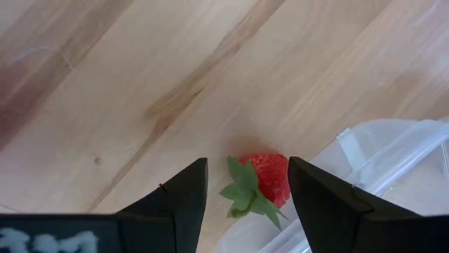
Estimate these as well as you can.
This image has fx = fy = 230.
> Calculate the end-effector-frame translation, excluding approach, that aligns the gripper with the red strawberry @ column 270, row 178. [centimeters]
right by 1.6 cm and down by 1.8 cm
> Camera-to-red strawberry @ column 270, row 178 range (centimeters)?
approx. 13.1 cm
